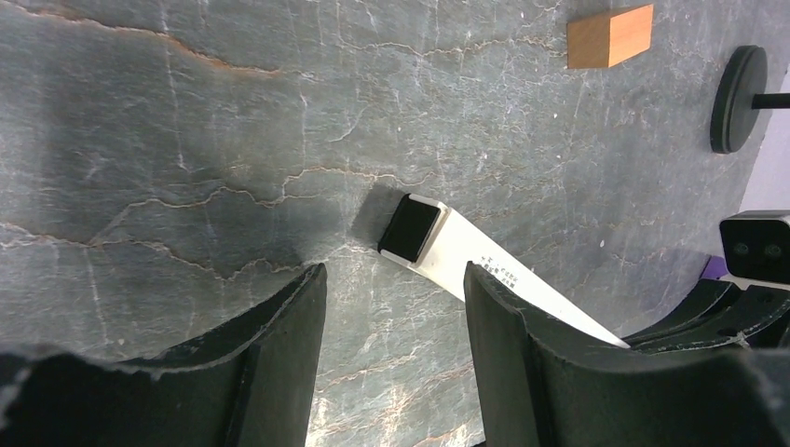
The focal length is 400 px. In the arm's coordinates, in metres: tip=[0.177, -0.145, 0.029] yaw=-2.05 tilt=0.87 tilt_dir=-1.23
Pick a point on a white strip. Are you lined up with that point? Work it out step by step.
White strip: pixel (459, 244)
Spot straight below the gripper: (358, 257)
Error right in the picture ~ 0.033 m
Error up in the picture ~ 0.006 m
Picture right, in the arm's axes = (cos(yaw), sin(yaw)) = (cos(-2.05), sin(-2.05)) = (-0.461, -0.887)
Picture up, in the arm's axes = (-sin(yaw), cos(yaw)) = (0.887, -0.461)
Move = error right * picture right + error up * picture up = 0.033 * (-0.461, -0.887) + 0.006 * (0.887, -0.461) = (-0.010, -0.032) m
Goal = tip + move = (0.177, -0.145) + (-0.010, -0.032) = (0.167, -0.177) m
Length of the move = sqrt((-0.010)**2 + (-0.032)**2) = 0.034 m
Lined up (within 0.02 m)? 0.034 >= 0.02, so no
